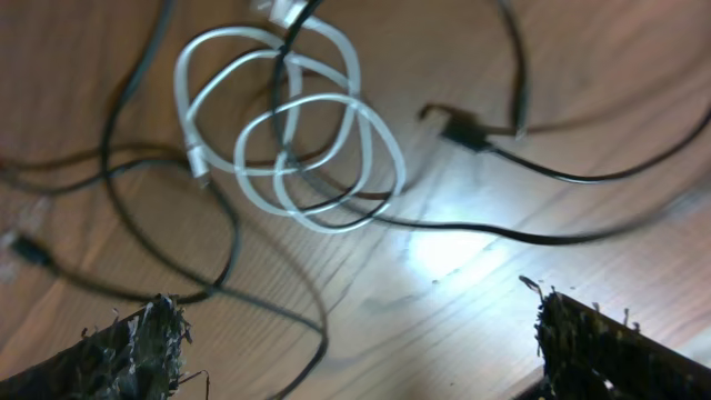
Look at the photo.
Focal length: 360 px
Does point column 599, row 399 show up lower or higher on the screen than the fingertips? Point column 599, row 399 is lower in the 2D image.
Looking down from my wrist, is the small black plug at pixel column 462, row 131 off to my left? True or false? false
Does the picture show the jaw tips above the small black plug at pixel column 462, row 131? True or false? False.
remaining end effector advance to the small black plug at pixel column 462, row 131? 15.3 cm along the approach axis.
